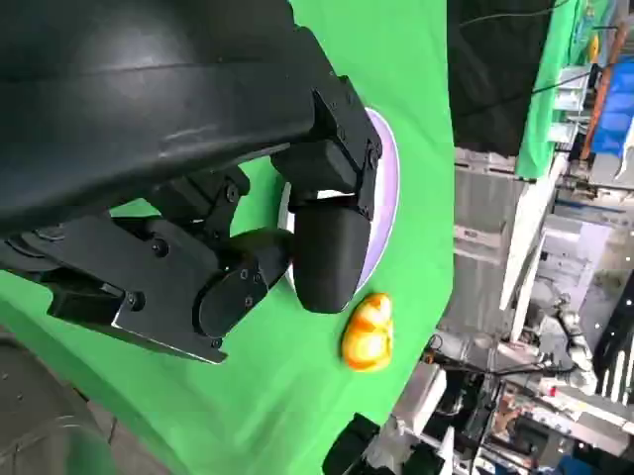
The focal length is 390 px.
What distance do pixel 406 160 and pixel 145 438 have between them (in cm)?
42.1

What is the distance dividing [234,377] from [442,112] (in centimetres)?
47.4

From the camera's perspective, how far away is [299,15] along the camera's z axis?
11.43 inches

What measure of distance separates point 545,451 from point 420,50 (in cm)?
363.2

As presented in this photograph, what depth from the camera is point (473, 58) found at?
37.63 inches

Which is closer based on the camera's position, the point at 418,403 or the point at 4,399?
the point at 4,399

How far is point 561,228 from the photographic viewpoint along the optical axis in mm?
5713

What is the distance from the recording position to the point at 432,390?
229.4cm

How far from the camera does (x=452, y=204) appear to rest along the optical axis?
735mm

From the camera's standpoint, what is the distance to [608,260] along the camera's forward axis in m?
5.145

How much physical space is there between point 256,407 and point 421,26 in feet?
1.505

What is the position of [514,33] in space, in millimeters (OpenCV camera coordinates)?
(432, -465, 866)

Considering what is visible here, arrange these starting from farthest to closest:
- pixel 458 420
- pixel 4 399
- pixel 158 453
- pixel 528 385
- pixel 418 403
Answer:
pixel 458 420, pixel 528 385, pixel 418 403, pixel 4 399, pixel 158 453

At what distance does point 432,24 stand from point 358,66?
0.185 meters

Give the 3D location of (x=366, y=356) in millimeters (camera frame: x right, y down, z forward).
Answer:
(54, 145, 479)

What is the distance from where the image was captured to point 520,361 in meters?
2.697

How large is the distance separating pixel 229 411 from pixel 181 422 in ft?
0.168

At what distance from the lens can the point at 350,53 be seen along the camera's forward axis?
0.356 m

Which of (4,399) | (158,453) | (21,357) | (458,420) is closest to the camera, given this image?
(158,453)

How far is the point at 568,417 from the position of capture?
3.112 metres

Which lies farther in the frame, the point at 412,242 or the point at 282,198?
the point at 412,242

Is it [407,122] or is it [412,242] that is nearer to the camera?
[407,122]

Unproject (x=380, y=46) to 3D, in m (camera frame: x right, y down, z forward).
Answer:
(0.060, -0.198, 0.396)
